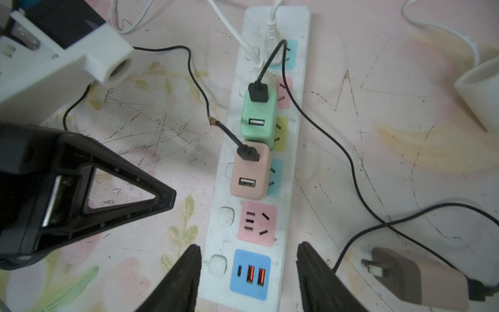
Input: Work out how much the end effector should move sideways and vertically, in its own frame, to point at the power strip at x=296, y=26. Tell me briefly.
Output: Go 5.7 cm right and 12.1 cm up.
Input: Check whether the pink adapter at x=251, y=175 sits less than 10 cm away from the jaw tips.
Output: Yes.
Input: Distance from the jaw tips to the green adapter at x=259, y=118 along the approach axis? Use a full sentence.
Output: The approach depth from the fingertips to the green adapter at x=259, y=118 is about 8.3 cm.
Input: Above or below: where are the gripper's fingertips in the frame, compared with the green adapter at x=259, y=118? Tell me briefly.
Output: The gripper's fingertips appear below the green adapter at x=259, y=118 in the frame.
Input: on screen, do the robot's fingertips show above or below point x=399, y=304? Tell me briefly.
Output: In the picture, the robot's fingertips are above point x=399, y=304.
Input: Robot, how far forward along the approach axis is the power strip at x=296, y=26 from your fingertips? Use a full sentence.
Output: To be level with the power strip at x=296, y=26, the gripper must still advance 18.4 cm.
